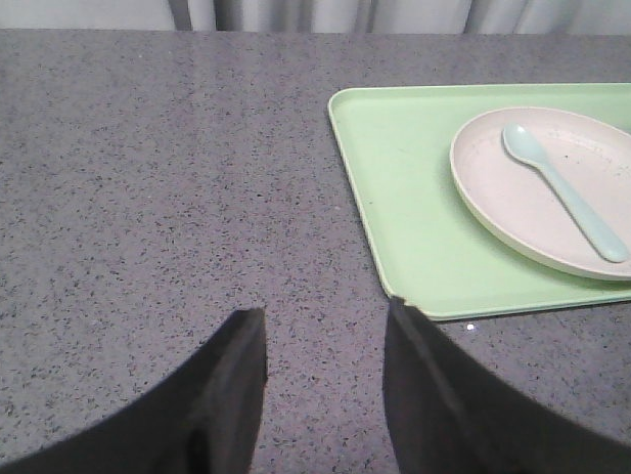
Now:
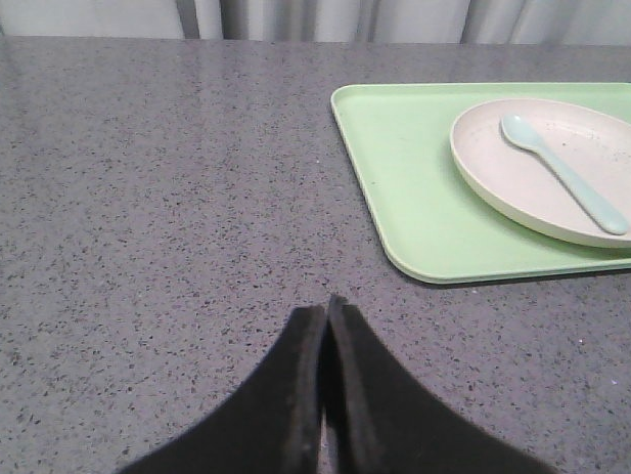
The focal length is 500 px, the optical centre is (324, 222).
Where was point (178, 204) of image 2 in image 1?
[171, 229]
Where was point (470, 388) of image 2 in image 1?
hidden
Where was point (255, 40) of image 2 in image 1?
[249, 31]
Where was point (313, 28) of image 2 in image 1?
[310, 15]
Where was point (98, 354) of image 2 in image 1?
[93, 402]
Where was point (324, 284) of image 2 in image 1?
[320, 319]
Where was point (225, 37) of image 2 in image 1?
[218, 28]
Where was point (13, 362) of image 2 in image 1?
[8, 412]
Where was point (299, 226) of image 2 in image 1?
[294, 253]
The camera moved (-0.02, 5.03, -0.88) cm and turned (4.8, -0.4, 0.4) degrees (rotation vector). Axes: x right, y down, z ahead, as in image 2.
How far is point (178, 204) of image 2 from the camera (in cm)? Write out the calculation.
Match in image 1: (171, 229)
Lens distortion: small
Without the rotation = (171, 229) rotated by (-4.8, 0.4, -0.4) degrees = (174, 272)
Parallax in y = 272 − 204 = 68 px
Pixels from centre = 272 − 222 = 50 px
Depth = (focal length × move down − pixels from centre × move ahead) / parallax = (500 × 5.03 − 50 × (-0.88)) / 68 = (2515 − (-44)) / 68 = 2559 / 68 = 37.6 cm
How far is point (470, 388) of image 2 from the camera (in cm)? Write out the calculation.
Match in image 1: hidden, so can't triangulate
Depth by eye ≈ 28.2 cm
